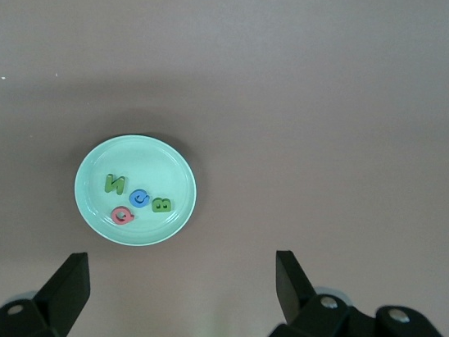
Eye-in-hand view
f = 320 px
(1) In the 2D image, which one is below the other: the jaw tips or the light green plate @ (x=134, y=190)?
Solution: the jaw tips
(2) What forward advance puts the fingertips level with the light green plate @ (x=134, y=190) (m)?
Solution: approx. 0.375 m
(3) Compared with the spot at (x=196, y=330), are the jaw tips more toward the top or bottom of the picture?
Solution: top
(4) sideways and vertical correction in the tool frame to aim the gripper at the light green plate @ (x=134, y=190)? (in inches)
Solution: 4.1 in left / 2.7 in down
